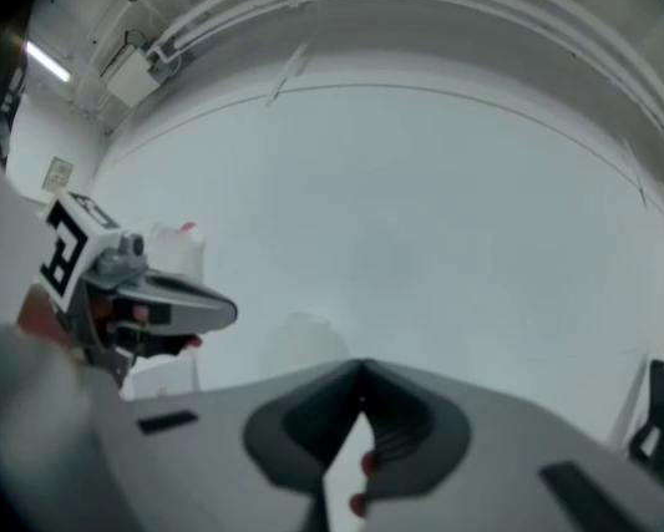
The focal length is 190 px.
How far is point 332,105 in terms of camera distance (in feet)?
2.348

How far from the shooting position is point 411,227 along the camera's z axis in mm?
550

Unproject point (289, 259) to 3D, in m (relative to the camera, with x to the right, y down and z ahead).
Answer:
(-0.144, -0.021, 0.638)

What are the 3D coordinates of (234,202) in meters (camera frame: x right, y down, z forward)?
(-0.415, -0.266, 0.748)

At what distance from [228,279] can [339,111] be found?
0.843m

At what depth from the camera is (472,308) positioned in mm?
465

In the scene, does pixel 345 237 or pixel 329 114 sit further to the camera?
pixel 329 114

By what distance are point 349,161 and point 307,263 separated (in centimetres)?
40.5

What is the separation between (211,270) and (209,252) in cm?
8.1

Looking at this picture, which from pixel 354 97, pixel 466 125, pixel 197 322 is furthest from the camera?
pixel 354 97

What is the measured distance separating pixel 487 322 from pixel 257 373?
79.5 centimetres

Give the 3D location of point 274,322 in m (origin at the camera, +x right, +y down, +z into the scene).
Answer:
(-0.197, 0.188, 0.618)

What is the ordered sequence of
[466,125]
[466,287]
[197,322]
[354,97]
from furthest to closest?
1. [354,97]
2. [466,125]
3. [466,287]
4. [197,322]

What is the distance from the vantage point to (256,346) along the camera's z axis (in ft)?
2.044

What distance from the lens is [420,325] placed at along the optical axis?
500mm

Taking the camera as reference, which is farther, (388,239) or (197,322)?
(388,239)

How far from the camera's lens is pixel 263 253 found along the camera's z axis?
2.195ft

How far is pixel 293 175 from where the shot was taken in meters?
0.692

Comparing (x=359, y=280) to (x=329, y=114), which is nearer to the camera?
(x=359, y=280)

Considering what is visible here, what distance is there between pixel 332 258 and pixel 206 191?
73.7cm

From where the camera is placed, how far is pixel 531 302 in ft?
1.335

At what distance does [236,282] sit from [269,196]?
1.146 feet

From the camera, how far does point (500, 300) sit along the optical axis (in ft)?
1.450
